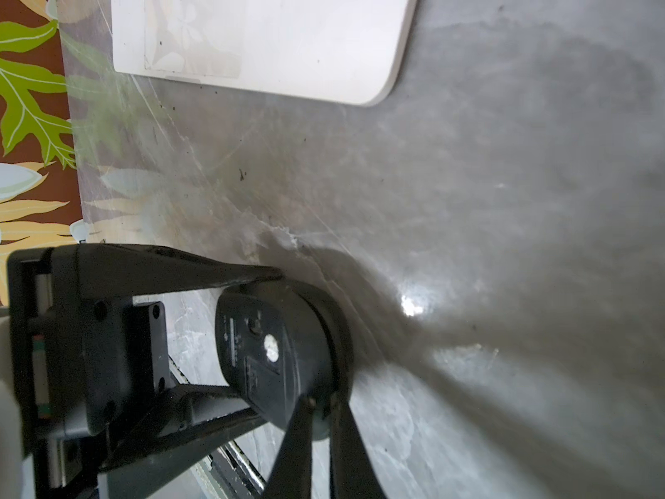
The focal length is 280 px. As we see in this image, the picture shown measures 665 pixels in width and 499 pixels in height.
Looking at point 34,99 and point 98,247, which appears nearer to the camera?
point 98,247

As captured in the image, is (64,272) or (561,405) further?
(64,272)

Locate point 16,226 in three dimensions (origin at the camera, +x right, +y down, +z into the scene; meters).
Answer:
(-0.594, -0.041, 0.491)

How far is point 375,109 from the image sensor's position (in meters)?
0.10

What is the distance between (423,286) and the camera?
0.10m

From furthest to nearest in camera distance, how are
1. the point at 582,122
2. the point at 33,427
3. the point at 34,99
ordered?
the point at 34,99 → the point at 33,427 → the point at 582,122

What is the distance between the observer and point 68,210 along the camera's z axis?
544mm

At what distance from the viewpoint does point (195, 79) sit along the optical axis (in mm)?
168

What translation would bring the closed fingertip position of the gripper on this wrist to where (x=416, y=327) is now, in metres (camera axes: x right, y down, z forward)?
(0.035, -0.024, 0.009)

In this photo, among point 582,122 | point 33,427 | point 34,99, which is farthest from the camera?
point 34,99

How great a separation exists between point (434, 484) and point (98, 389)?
0.14 meters

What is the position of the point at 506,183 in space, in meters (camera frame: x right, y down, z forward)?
(0.049, -0.017, 0.082)

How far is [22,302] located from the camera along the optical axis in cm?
10.1

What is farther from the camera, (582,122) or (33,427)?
(33,427)

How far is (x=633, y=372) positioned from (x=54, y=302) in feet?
0.60

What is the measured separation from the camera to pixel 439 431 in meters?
0.10

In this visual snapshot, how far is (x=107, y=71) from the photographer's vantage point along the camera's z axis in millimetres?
303

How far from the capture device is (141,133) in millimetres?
261

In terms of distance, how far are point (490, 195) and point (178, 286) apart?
121 millimetres

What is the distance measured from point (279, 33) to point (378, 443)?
6.77 inches

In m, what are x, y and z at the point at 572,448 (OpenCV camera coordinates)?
(0.065, 0.051, 0.080)

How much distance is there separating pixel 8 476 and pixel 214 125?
16.7 centimetres

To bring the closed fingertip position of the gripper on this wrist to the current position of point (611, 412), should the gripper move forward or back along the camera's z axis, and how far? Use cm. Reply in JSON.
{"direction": "back", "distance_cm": 2.1}

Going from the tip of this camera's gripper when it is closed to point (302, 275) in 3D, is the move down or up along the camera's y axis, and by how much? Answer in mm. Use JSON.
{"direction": "up", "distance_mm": 38}

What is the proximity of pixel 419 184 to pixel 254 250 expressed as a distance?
0.10m

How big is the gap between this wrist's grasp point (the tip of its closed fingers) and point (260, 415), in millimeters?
42

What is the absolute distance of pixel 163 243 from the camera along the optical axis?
0.26 meters
